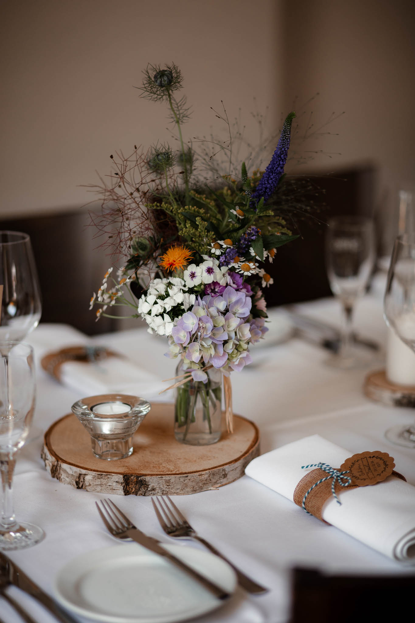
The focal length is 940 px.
(1) The second wood slice seen at 150,457 length?
1. 0.21 metres
2. 0.36 metres
3. 0.61 metres
Solution: 1
(2) Estimate the physical length of the wine glass seen at 348,276 from the picture.
1. 0.21 metres
2. 0.12 metres
Solution: 1
(3) How long is the wildflower bouquet at its longest point?
1. 0.36 metres
2. 0.19 metres
Solution: 1
(4) gripper aperture needed for the wine glass seen at 348,276?
1. 0.10 metres
2. 0.06 metres
Solution: 2
(5) How far away from the viewer does the wildflower bouquet sit?
1. 2.03 metres
2. 0.92 metres
3. 1.36 metres
Solution: 2
